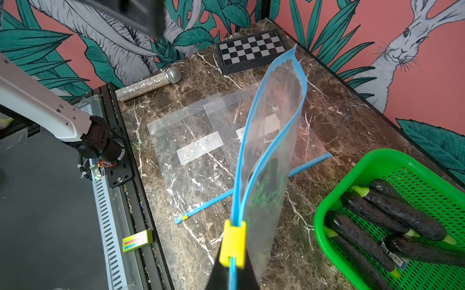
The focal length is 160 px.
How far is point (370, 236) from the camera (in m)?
0.341
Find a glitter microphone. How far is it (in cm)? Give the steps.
Position in the image: (168, 76)
Edges: (116, 96), (180, 72)
Apparent span = √((180 - 116)² + (96 - 72)²) = 68 px
Real span ≈ 23.6 cm
Depth = focal length × real span / apparent span = 160 × 23.6 / 68 = 55.5 cm
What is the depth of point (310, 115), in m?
0.510
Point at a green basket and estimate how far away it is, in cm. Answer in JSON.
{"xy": [407, 181], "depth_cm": 35.1}
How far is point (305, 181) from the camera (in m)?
0.434
